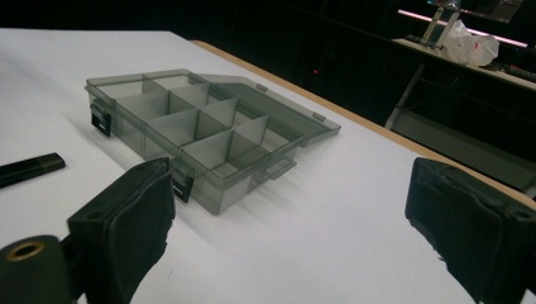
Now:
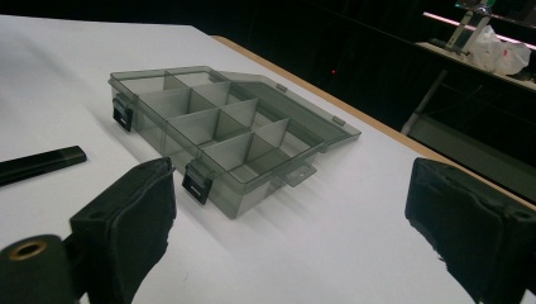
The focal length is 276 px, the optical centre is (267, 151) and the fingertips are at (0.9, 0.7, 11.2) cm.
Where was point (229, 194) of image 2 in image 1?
[211, 191]
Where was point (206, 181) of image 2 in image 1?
[187, 179]
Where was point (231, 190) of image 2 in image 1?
[213, 187]
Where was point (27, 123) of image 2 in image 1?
[0, 133]
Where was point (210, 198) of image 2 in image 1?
[192, 196]
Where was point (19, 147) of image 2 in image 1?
out of view
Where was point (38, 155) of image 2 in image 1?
[14, 163]
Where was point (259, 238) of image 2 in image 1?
[243, 232]
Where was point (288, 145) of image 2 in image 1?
[269, 141]
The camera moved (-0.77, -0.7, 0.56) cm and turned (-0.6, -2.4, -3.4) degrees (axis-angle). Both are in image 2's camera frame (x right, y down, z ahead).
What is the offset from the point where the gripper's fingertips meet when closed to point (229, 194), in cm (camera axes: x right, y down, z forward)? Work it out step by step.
Same point in image 1: (211, 191)
Lens distortion: small
Without the rotation = (211, 191) rotated by (0.6, 2.4, 3.4) degrees = (221, 185)
Shift in y = 185 - 194 = -9 px, too small to triangulate
Depth: about 21.4 cm
Right of the camera = (x - centre x) * depth / focal length = (229 - 267) * 21.4 / 276 = -2.9 cm
Down from the camera = (y - centre y) * depth / focal length = (194 - 151) * 21.4 / 276 = 3.3 cm
Offset = (right, down, depth) - fingertips = (-2.9, 3.3, 21.4) - (0.9, 0.7, 11.2) = (-3.8, 2.6, 10.2) cm
Between the fingers? no
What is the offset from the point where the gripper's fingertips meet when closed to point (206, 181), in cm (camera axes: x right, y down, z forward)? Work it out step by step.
Same point in image 1: (187, 179)
Lens distortion: small
Without the rotation = (187, 179) rotated by (0.6, 2.4, 3.4) degrees = (198, 171)
Shift in y = 171 - 181 = -10 px
Pixels from centre = 171 - 151 = 20 px
Depth = (focal length * move down - pixels from centre * move ahead) / shift = (276 * (-0.7) - 20 * 0.56) / (-10) = (-193.2 - 11.2) / (-10) = -204.4 / (-10) = 20.4 cm
Right of the camera = (x - centre x) * depth / focal length = (206 - 267) * 20.4 / 276 = -4.5 cm
Down from the camera = (y - centre y) * depth / focal length = (181 - 151) * 20.4 / 276 = 2.2 cm
Offset = (right, down, depth) - fingertips = (-4.5, 2.2, 20.4) - (0.9, 0.7, 11.2) = (-5.4, 1.5, 9.2) cm
Between the fingers? no
